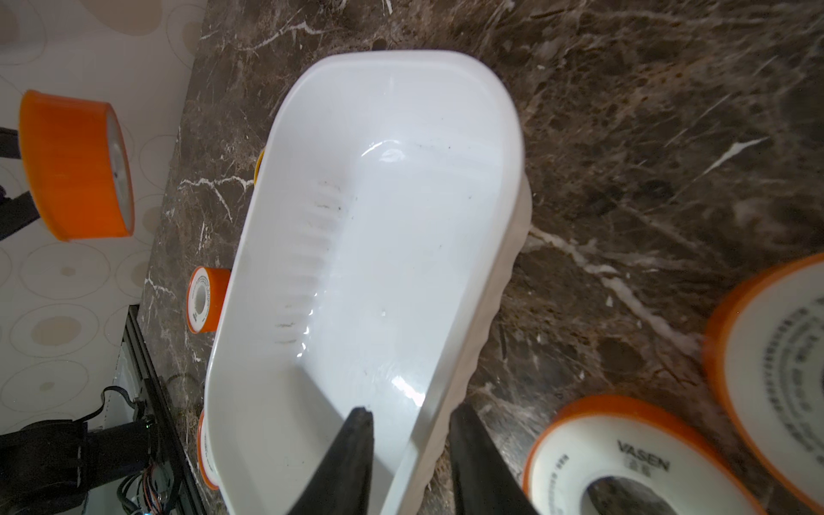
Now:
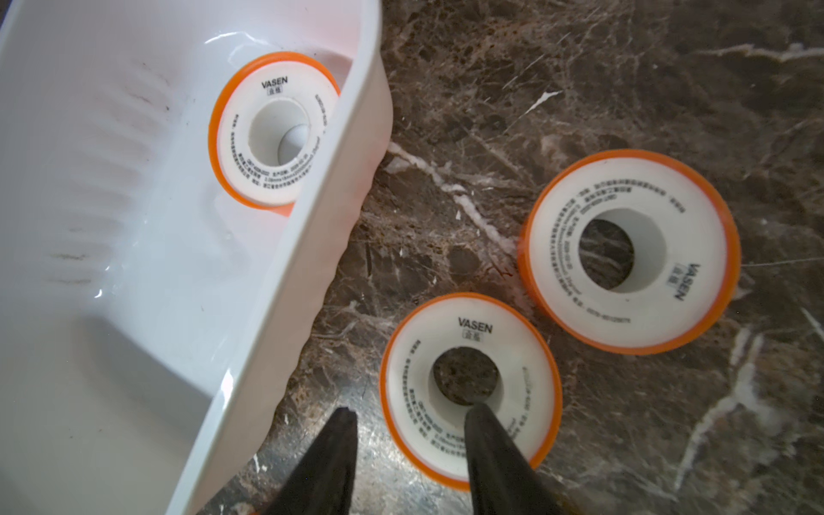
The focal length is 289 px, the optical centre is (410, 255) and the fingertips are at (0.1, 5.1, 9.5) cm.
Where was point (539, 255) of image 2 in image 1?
[743, 382]
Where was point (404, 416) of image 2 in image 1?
out of view
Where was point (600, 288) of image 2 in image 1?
out of view
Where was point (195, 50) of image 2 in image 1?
[355, 161]
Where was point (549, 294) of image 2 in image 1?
[765, 442]
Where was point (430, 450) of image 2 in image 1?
out of view
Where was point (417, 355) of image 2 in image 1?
[564, 472]
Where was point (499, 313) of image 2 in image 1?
[680, 448]
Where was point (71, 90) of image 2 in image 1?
[286, 213]
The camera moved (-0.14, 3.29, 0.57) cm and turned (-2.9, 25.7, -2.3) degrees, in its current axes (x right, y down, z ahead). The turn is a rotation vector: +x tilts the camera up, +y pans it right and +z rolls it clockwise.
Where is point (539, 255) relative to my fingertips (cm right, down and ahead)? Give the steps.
Same point in image 1: (743, 382)
Lens distortion: small
Corrected for the turn = (743, 382) rotated by (2.9, -25.7, 2.3) degrees = (529, 339)
Parallax in y = 339 - 255 = 84 px
Pixels from centre = 339 - 255 = 84 px
Depth = (focal length * move down - pixels from centre * move ahead) / parallax = (289 * 3.29 - 84 * 0.57) / 84 = (950.81 - 47.88) / 84 = 902.93 / 84 = 10.7 cm
Right of the camera = (x - centre x) * depth / focal length = (539 - 410) * 10.7 / 289 = 4.8 cm
Down from the camera = (y - centre y) * depth / focal length = (255 - 255) * 10.7 / 289 = 0.0 cm
From the fingertips = (right, down, depth) - fingertips = (4.8, 0.0, 10.7) - (0.1, 5.1, 9.5) = (4.7, -5.1, 1.2) cm
Would closing now pinch that exact spot? no
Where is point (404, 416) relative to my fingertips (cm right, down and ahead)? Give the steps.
Same point in image 1: out of view, so can't triangulate
Depth ≈ 12.2 cm
Right of the camera ≈ -0.2 cm
Down from the camera ≈ 6.3 cm
From the fingertips = (right, down, depth) - fingertips = (-0.2, 6.3, 12.2) - (0.1, 5.1, 9.5) = (-0.3, 1.2, 2.7) cm
Would closing now pinch that exact spot? no
